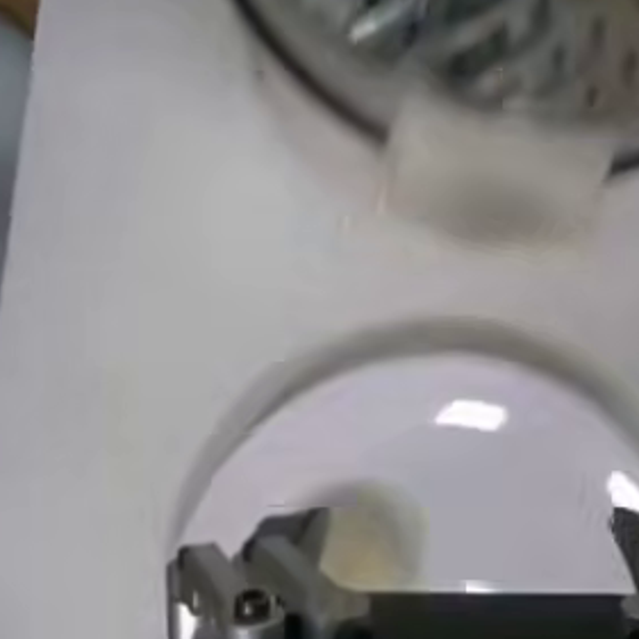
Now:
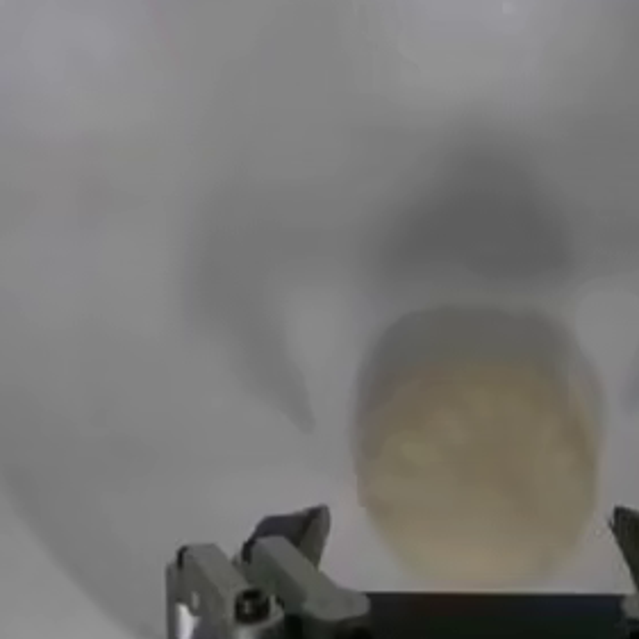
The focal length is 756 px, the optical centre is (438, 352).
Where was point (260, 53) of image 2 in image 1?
[347, 510]
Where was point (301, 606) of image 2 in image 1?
on the gripper
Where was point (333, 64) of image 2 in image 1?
[386, 516]
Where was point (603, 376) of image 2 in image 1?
out of view
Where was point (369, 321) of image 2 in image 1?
out of view
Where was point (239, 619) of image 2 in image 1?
on the gripper
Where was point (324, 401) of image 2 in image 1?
out of view
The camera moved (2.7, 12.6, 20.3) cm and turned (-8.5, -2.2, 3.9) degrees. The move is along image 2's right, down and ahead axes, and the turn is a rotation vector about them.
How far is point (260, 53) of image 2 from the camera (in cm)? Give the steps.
Match in image 1: (347, 510)
Lens distortion: small
Without the rotation = (347, 510) rotated by (8.5, 2.2, -3.9) degrees = (385, 400)
Shift in y = 400 − 53 = 347 px
Pixels from centre = 400 − 352 = 48 px
Depth = (focal length × move down − pixels from centre × move ahead) ÷ shift = (756 × 12.6 − 48 × 20.3) ÷ 347 = (9525.6 − 974.4) ÷ 347 = 8551.2 ÷ 347 = 24.6 cm
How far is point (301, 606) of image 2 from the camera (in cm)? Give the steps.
Match in image 1: it moves with the camera, so can't triangulate
Depth by eye ≈ 14.9 cm
